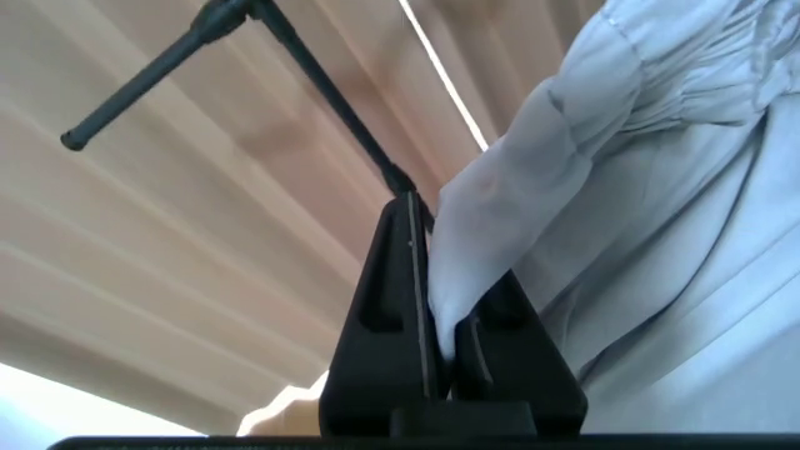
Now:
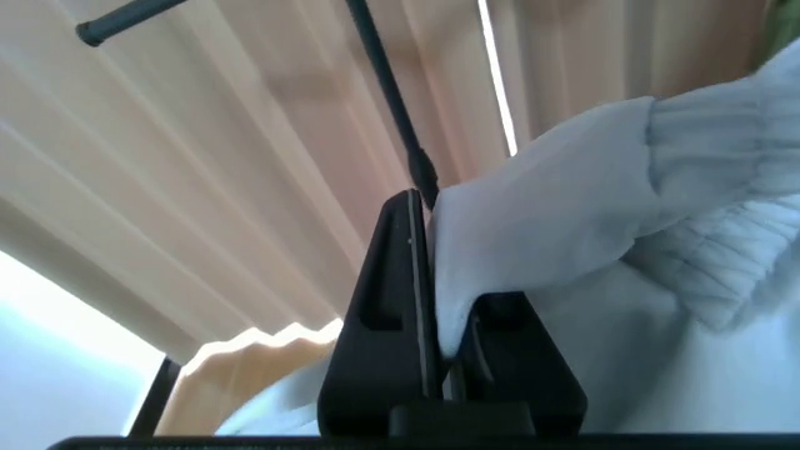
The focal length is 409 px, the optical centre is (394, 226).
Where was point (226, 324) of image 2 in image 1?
[260, 388]
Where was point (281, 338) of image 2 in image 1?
[316, 388]
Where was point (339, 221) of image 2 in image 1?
[341, 257]
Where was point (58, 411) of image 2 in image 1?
out of view
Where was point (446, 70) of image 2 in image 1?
[400, 90]
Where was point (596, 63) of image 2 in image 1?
[534, 46]
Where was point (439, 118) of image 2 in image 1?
[406, 135]
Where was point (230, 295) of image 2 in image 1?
[256, 358]
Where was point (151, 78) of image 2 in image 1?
[134, 168]
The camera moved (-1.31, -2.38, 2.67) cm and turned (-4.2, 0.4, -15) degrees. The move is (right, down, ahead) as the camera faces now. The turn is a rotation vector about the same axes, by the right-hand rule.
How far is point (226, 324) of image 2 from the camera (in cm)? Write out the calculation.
Match in image 1: (260, 388)
Lens distortion: small
Without the rotation = (260, 388) rotated by (4.2, -0.4, 15) degrees = (227, 316)
Parallax in y = 316 − 324 = -8 px, too small to triangulate
Estimated depth ≈ 149.9 cm
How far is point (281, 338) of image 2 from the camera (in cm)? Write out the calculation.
Match in image 1: (316, 388)
Lens distortion: small
Without the rotation = (316, 388) rotated by (4.2, -0.4, 15) degrees = (280, 330)
Parallax in y = 330 − 338 = -8 px, too small to triangulate
Estimated depth ≈ 156.6 cm
